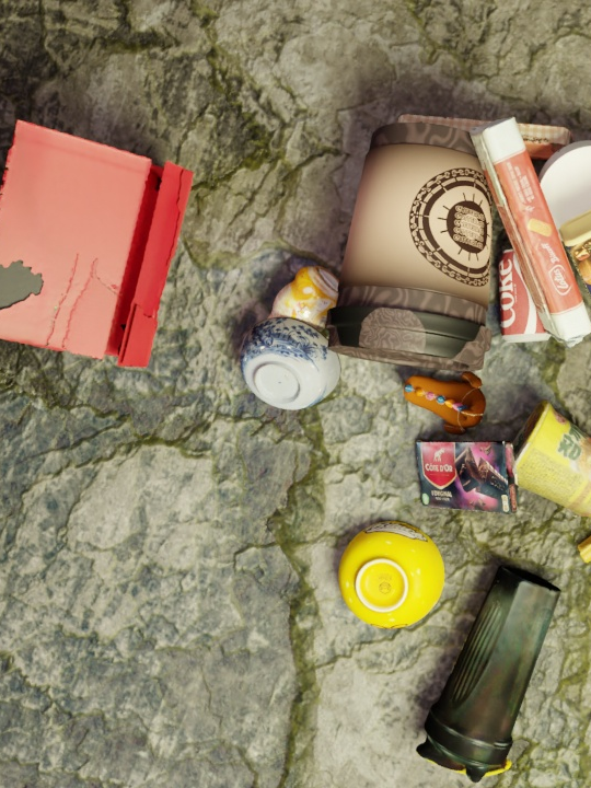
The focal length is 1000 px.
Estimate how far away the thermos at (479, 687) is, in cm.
106.9
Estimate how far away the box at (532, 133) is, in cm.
106.0
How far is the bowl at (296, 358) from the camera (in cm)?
108.4
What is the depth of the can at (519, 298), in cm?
106.9
